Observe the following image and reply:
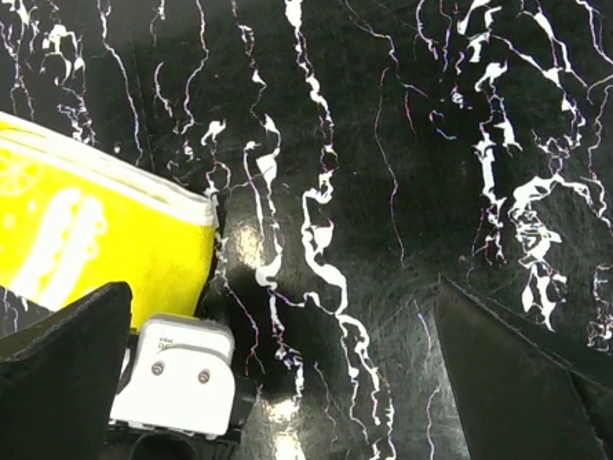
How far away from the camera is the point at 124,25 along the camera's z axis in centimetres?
39.5

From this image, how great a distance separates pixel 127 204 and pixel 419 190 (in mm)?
209

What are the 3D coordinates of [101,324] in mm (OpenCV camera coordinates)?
(-49, 22, 126)

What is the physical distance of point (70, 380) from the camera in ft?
0.355

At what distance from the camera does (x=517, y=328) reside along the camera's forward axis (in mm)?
110

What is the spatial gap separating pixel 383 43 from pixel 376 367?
8.59 inches

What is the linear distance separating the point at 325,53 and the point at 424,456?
28.4 centimetres

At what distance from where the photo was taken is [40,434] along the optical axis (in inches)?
3.75

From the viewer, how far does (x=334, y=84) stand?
1.191 ft

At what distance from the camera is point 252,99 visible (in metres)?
0.377

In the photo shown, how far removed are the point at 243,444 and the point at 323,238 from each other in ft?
0.557

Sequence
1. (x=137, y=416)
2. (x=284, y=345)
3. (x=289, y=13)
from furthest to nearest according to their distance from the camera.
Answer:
(x=284, y=345) → (x=289, y=13) → (x=137, y=416)

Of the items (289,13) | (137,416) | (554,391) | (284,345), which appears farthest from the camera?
(284,345)

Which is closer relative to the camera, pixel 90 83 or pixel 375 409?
pixel 375 409

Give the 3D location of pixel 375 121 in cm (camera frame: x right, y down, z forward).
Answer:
(4.5, -7.2, 35.9)

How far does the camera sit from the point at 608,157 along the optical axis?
32.9cm

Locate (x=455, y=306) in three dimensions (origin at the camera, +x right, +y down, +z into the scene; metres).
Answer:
(0.037, 0.019, 0.136)

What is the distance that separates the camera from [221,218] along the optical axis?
393 millimetres

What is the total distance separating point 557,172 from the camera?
0.336 meters

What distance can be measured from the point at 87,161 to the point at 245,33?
156 mm

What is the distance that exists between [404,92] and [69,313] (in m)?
0.284

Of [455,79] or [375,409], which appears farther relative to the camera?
[375,409]

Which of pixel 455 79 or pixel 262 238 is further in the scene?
pixel 262 238
